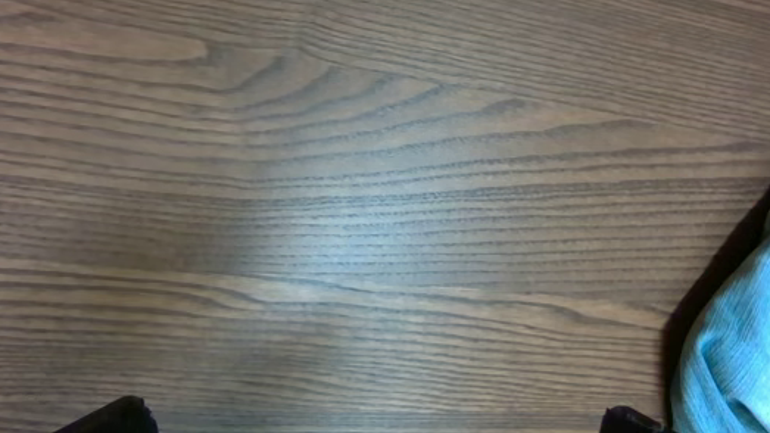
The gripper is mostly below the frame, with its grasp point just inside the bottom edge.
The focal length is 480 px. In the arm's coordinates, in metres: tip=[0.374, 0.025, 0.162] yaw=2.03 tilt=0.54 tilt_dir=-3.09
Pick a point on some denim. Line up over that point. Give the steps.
Denim: at (760, 386)
Spot straight below the gripper: (302, 326)
Gap right in the image ≈ 0.269 m
Gap up in the image ≈ -0.035 m
Image right, in the arm's axes = (cos(yaw), sin(yaw)) = (cos(2.03), sin(2.03)) = (-0.443, 0.896)
Image up, in the arm's axes = (-sin(yaw), cos(yaw)) = (-0.896, -0.443)
Move = gap right × image right + gap up × image up = 0.269 × (-0.443, 0.896) + (-0.035) × (-0.896, -0.443) = (-0.088, 0.257) m
New position = tip + move = (0.374, 0.025) + (-0.088, 0.257) = (0.286, 0.282) m
Length of the move = √((-0.088)² + 0.257²) = 0.272 m
Already lined up (within 0.02 m)? 0.272 ≥ 0.02, so no
